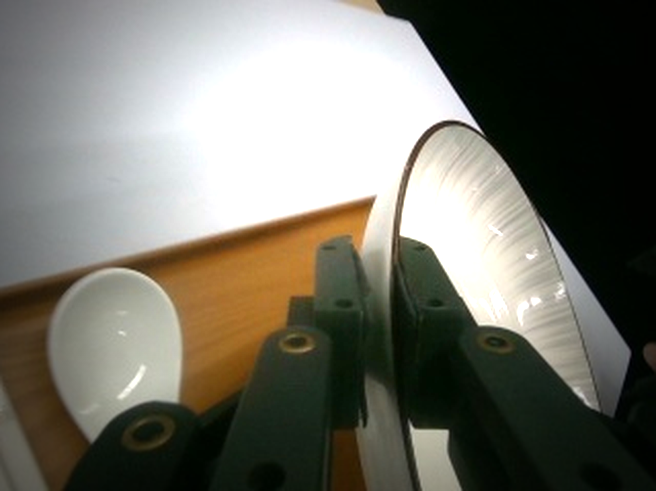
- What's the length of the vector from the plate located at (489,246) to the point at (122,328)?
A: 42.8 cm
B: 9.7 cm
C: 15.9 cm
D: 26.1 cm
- C
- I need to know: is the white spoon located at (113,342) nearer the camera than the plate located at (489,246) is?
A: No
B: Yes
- B
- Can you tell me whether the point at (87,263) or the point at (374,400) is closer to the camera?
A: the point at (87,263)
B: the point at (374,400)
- B
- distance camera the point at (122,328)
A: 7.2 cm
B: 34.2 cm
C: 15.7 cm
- C
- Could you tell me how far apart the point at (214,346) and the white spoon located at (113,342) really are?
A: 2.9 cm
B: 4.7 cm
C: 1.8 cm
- B
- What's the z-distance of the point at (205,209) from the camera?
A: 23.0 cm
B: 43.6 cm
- A
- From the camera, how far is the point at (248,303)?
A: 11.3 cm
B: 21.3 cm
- B
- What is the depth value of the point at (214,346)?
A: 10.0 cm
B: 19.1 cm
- B
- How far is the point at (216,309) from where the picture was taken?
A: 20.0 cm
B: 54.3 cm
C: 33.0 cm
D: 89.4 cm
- A
